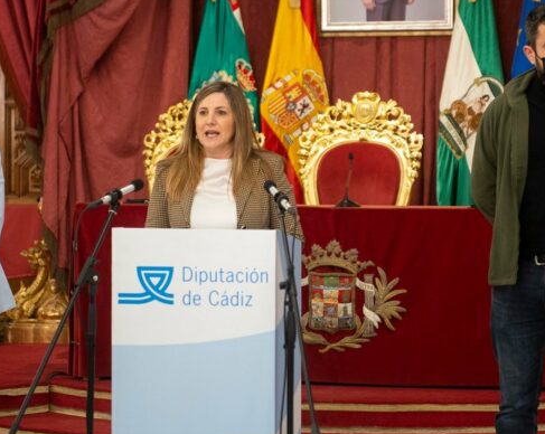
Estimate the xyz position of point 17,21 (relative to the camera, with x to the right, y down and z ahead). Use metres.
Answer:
(-1.52, -1.16, 7.73)

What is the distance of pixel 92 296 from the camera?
11.6 ft

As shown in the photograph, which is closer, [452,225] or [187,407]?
[187,407]

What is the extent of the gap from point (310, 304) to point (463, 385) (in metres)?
0.77

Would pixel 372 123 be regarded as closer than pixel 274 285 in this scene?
No

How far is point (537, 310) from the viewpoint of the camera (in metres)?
3.89

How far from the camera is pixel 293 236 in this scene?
3584mm

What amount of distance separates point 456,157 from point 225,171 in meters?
3.92

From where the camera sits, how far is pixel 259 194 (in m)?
3.77

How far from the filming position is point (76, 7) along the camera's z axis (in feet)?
25.3

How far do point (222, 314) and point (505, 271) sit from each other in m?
0.93

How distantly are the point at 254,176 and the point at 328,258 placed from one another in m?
2.08

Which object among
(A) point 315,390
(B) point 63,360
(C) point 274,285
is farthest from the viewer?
(B) point 63,360

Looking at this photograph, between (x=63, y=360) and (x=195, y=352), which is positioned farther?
(x=63, y=360)

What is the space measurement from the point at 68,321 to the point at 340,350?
1.49 metres

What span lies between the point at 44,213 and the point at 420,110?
7.65ft

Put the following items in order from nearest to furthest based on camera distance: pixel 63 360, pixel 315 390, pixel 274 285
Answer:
pixel 274 285 → pixel 315 390 → pixel 63 360

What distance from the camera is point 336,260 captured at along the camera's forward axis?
5833 millimetres

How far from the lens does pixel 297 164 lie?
7668 mm

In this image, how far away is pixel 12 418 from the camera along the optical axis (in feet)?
18.4

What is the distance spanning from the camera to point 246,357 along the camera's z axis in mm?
3425

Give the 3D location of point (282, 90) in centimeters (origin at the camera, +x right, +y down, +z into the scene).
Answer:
(6, -76, 776)

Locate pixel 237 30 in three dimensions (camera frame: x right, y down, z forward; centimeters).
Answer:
(-21, -112, 784)
